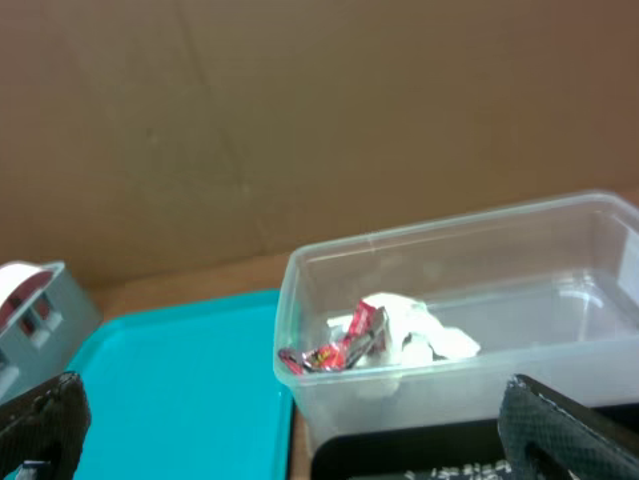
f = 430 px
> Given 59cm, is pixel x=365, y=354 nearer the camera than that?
Yes
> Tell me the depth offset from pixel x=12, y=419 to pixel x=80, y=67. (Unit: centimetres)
About 46.8cm
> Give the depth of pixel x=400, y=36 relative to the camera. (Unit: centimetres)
About 51.9cm
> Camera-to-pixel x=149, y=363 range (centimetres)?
About 51.6cm
